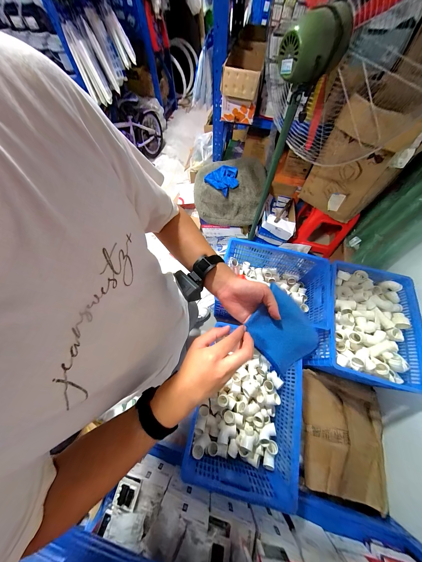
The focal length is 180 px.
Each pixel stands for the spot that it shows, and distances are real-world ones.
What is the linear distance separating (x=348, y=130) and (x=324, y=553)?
66.07 inches

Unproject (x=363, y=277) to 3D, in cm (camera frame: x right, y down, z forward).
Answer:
(93.9, -2.3, 110.0)

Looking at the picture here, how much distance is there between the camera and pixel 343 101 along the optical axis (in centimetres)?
73.3

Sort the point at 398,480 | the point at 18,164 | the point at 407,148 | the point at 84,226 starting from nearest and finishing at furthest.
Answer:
1. the point at 18,164
2. the point at 84,226
3. the point at 407,148
4. the point at 398,480

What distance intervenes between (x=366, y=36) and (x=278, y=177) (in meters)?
0.90

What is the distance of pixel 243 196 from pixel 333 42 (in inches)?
32.04

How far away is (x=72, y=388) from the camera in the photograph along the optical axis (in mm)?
188

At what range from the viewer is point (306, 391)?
3.417 ft

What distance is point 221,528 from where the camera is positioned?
66.4cm

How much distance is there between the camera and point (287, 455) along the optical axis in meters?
0.87

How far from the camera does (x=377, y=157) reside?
2.642 ft

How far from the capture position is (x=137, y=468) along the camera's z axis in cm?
78.9

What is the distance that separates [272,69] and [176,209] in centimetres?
104.9

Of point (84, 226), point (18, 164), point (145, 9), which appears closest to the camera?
point (18, 164)

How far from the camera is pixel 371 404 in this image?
102.7 cm

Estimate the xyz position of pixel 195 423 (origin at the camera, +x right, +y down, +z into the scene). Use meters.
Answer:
(-0.085, 0.776, 0.972)

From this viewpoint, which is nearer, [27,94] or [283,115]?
[27,94]

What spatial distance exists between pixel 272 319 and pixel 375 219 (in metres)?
1.41

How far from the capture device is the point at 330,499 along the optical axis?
0.87 m

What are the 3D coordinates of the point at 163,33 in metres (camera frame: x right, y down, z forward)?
(-0.392, -2.027, 1.461)

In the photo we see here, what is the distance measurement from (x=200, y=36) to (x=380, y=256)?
258.7 centimetres

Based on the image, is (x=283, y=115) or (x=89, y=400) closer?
(x=89, y=400)

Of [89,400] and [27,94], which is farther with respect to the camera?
[89,400]
